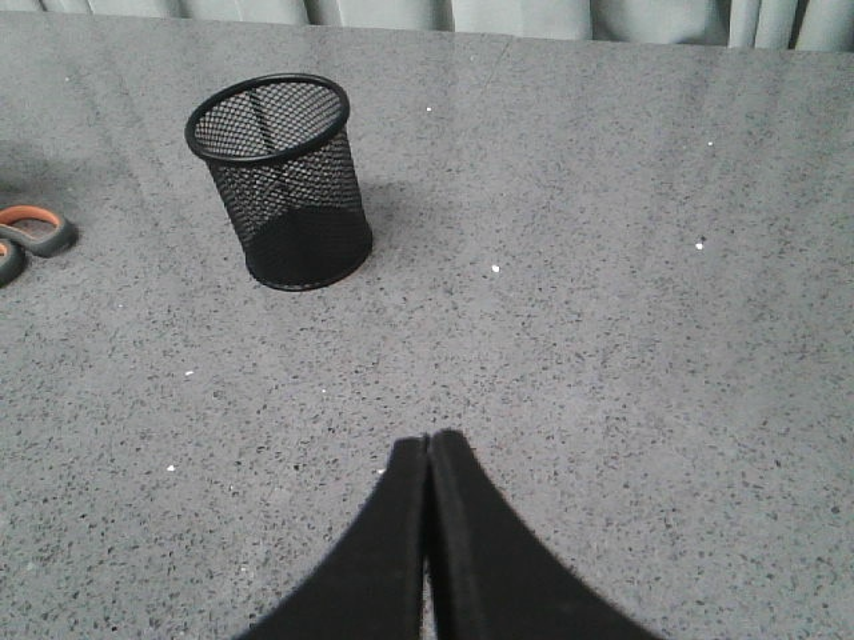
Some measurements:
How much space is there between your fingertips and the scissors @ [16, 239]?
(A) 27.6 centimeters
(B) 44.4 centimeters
B
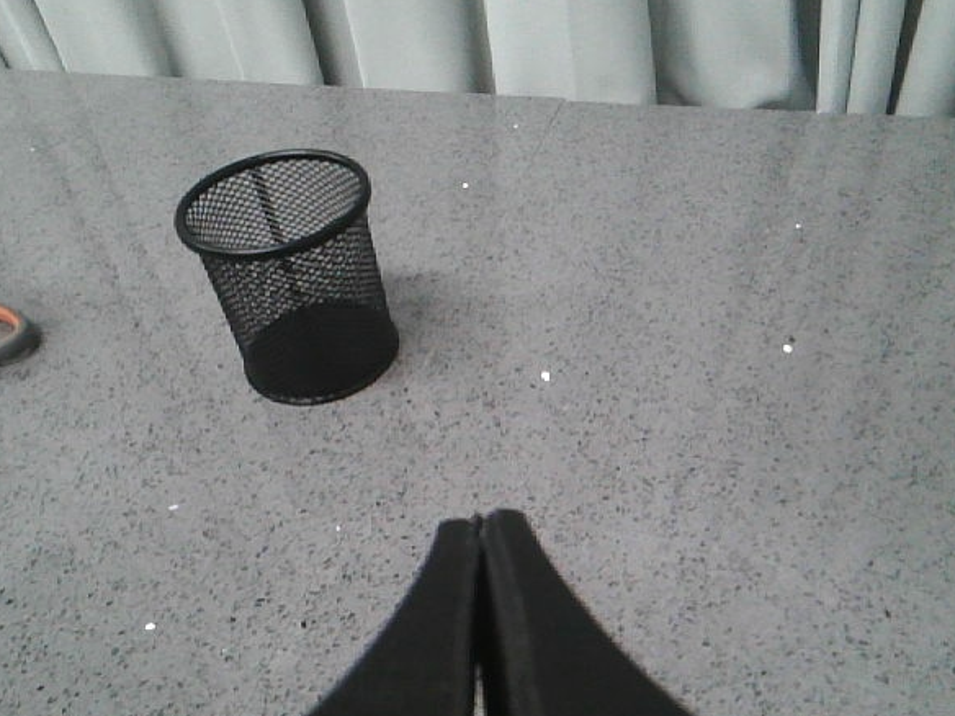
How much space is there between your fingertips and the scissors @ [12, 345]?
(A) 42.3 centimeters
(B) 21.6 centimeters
A
